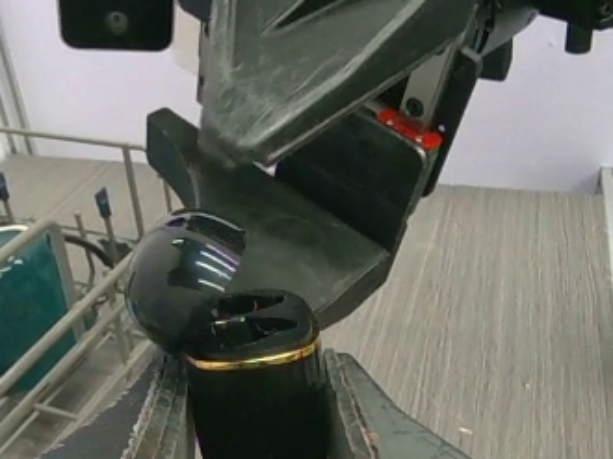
Measured from the camera, the spot at (374, 283) is 228 mm away.
Measured from the camera, the spot at (15, 60) is 920 mm away.
Measured from the camera, the spot at (86, 207) is 780 mm away.
Measured from the camera, the spot at (508, 411) is 485 mm away.
Measured from the camera, the spot at (610, 400) is 489 mm away.
Measured from the camera, the spot at (255, 443) is 117 mm away.
